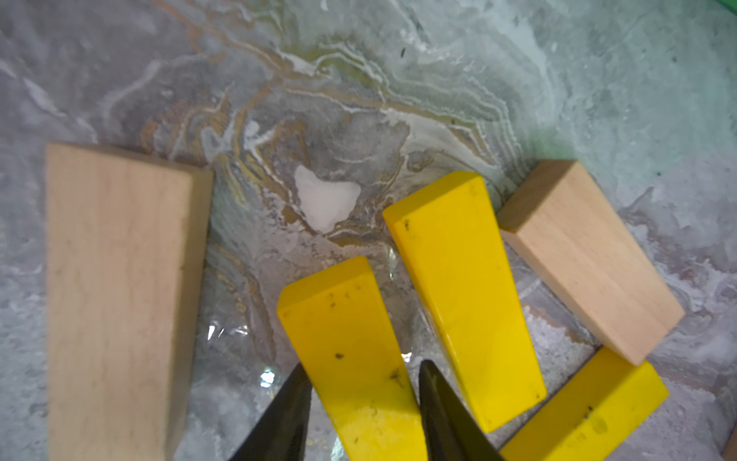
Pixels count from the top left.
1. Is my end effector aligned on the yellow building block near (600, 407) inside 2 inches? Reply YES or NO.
NO.
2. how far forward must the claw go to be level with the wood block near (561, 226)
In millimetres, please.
13 millimetres.
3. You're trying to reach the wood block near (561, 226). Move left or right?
Right.
